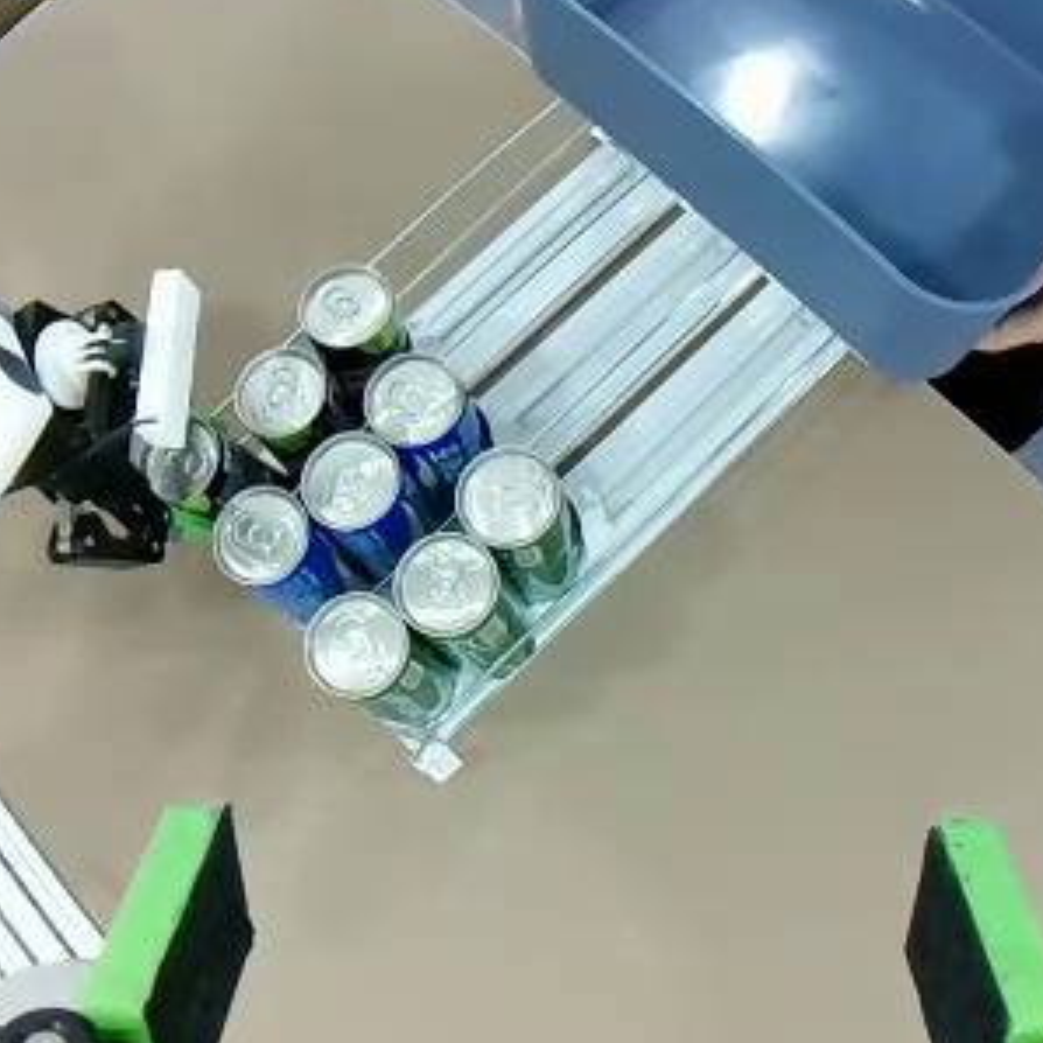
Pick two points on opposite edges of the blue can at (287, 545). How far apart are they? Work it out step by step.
Real size ≈ 4.4 cm
Edge pixels: (249, 585), (310, 523)
Apparent size = sqrt((310 - 249)^2 + (585 - 523)^2) = 87 px
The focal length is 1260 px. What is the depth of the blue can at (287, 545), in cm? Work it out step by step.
Distance from the camera = focal length * real size / apparent size = 1260 * 4.4 / 87 = 63.7 cm
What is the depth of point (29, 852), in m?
0.860
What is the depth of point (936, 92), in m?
0.580
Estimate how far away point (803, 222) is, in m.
0.492
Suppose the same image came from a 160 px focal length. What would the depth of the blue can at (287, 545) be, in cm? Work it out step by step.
Distance from the camera = focal length * real size / apparent size = 160 * 4.4 / 87 = 8.1 cm
